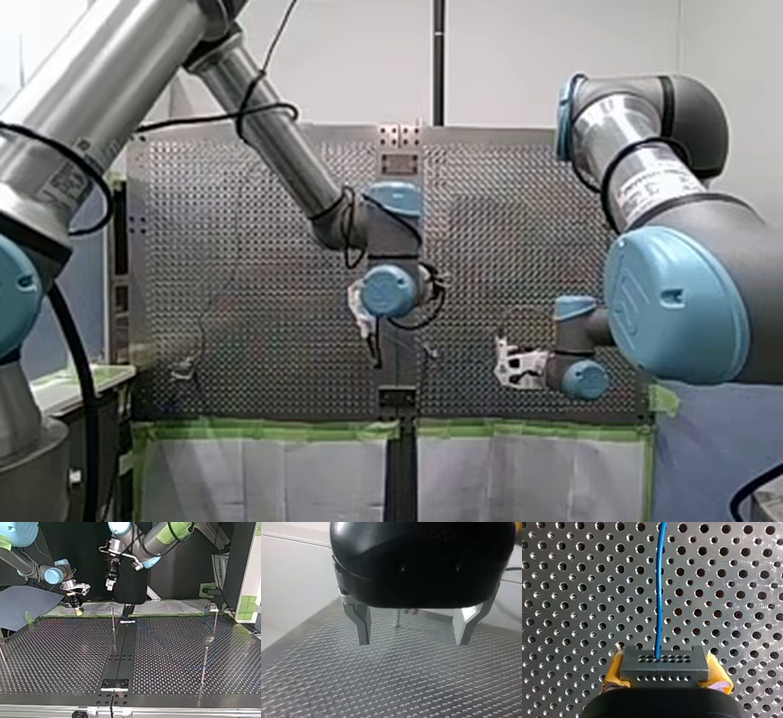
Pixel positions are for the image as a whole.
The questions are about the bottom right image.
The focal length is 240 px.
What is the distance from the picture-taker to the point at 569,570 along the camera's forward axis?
0.257 meters

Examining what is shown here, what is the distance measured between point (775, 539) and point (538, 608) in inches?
9.74

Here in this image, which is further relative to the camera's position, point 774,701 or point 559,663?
point 559,663

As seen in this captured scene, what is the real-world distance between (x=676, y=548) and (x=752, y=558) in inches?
2.86

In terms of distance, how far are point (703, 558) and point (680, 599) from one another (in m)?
0.045

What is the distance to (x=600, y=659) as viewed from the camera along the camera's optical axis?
274 millimetres

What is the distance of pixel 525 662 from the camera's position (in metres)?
0.285

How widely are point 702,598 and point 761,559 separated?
2.55 inches

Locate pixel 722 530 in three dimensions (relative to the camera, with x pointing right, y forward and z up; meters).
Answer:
(0.067, 0.236, 0.085)

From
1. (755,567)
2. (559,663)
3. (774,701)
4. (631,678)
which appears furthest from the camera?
(559,663)

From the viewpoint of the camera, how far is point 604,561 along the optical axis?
250 mm

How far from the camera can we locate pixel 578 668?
0.280 m

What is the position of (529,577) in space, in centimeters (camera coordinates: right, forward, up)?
(-12.8, 26.4, 4.5)

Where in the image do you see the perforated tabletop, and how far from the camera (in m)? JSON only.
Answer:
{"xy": [751, 603], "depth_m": 0.244}

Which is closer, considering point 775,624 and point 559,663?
point 775,624

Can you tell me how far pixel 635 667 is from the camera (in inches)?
4.37

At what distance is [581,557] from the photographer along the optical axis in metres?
0.253

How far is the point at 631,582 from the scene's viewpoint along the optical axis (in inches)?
10.06
